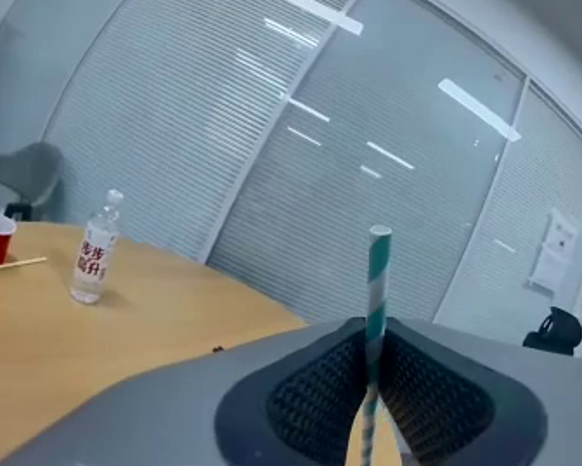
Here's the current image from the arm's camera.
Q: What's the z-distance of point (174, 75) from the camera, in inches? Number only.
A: 41.7
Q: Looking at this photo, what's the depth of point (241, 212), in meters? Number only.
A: 1.126
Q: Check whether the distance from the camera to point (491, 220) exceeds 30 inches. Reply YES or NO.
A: YES.
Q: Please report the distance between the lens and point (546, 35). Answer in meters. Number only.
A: 0.877
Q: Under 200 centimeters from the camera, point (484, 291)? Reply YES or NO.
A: YES.
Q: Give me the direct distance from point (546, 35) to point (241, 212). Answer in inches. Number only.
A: 87.3
